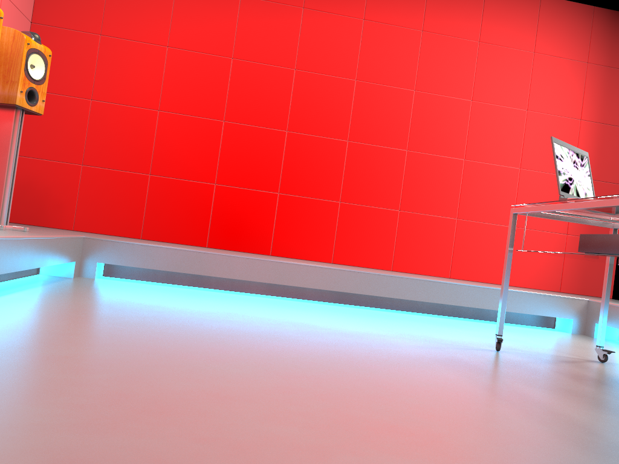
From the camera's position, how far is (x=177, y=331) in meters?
1.97

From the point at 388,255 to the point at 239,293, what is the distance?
4.61 ft

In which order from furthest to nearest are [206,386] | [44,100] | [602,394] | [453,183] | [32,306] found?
[453,183]
[44,100]
[32,306]
[602,394]
[206,386]

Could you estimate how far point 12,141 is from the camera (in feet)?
9.22

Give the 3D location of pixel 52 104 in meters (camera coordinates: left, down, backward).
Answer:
(1.92, -0.96, -4.02)

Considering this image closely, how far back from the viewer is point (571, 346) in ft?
9.96

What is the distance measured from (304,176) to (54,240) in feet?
6.71

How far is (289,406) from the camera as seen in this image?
49.3 inches

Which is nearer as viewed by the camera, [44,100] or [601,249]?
[601,249]

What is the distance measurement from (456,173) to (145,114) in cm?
254

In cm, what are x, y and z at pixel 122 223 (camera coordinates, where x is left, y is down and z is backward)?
(142, -7, -408)

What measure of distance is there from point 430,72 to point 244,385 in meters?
3.69

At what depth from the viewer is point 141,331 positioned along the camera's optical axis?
1891 mm

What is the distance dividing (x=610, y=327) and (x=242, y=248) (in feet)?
8.86

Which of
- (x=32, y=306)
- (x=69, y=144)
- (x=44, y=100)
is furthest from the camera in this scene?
(x=69, y=144)

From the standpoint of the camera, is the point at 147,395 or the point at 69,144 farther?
the point at 69,144

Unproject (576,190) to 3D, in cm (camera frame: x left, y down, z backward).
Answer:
(-117, -18, -235)

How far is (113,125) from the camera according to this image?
407 centimetres

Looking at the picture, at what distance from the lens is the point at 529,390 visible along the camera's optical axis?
1.75 m

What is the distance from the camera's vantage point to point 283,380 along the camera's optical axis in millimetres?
1473

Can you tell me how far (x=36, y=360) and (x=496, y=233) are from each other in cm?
389

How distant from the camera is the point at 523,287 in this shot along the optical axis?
14.9ft

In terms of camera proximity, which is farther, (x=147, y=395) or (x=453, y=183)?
(x=453, y=183)
